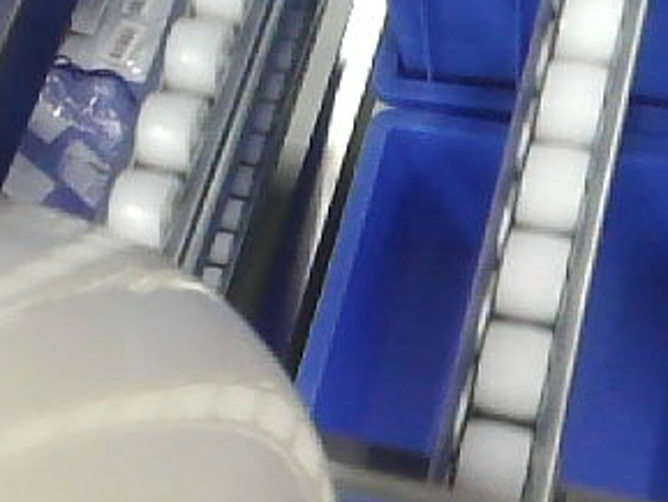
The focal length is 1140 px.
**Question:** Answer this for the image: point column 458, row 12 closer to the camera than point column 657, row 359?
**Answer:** Yes.

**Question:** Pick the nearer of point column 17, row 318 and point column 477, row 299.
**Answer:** Point column 17, row 318.

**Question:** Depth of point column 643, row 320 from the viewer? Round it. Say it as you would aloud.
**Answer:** Ninety-one centimetres.

